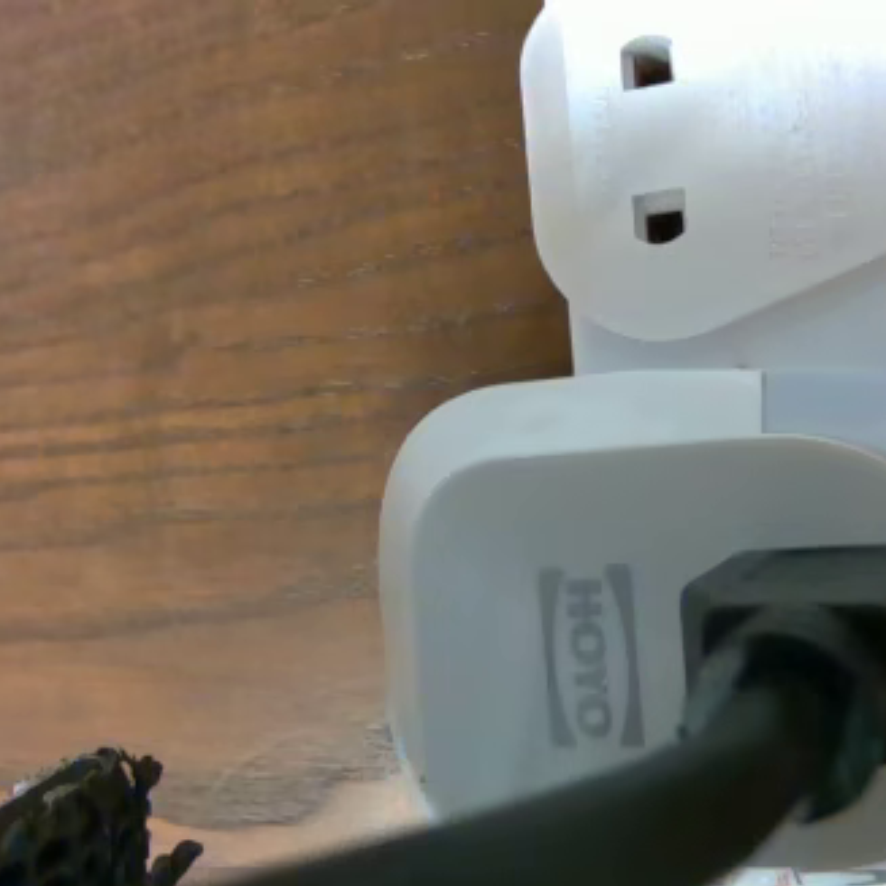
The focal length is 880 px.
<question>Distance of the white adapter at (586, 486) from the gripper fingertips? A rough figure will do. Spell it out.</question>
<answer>Four centimetres</answer>
